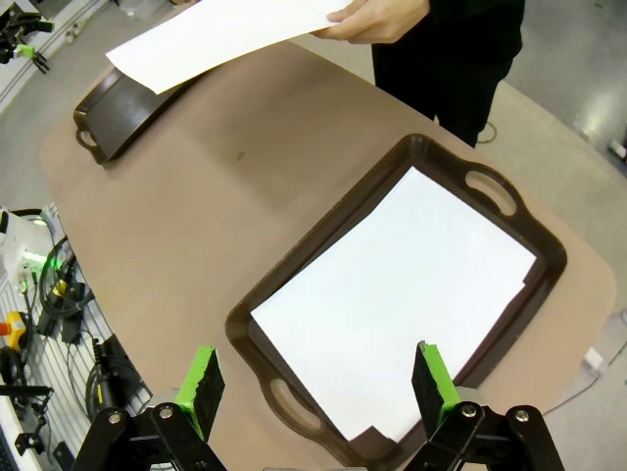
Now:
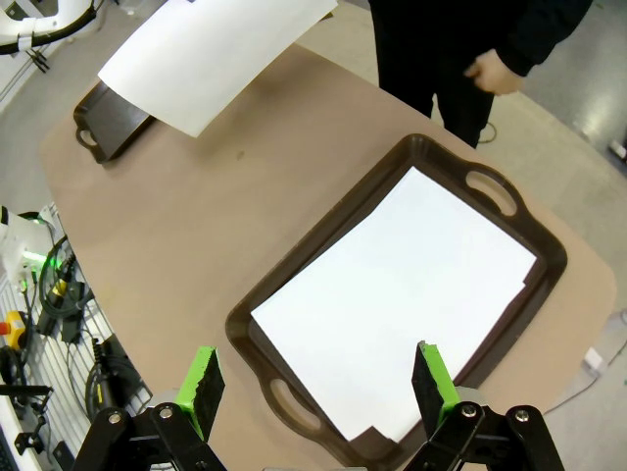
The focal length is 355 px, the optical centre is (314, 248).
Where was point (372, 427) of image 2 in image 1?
[372, 427]
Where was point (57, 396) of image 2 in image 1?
[57, 397]
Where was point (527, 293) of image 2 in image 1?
[527, 293]
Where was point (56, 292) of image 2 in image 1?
[56, 293]
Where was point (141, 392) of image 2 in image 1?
[141, 393]
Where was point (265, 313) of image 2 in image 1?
[264, 313]
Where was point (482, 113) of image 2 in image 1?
[481, 113]
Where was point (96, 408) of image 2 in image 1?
[96, 408]
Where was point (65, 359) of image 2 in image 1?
[65, 360]
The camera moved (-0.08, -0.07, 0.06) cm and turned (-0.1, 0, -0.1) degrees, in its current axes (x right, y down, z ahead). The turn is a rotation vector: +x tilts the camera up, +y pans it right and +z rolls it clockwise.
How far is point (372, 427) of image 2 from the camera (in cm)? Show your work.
In image 1: (372, 427)
Lens distortion: too large to triangulate
Estimated depth ~ 40.2 cm
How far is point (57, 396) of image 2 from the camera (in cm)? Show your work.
In image 1: (57, 397)
Lens distortion: too large to triangulate
Estimated depth ~ 66.9 cm
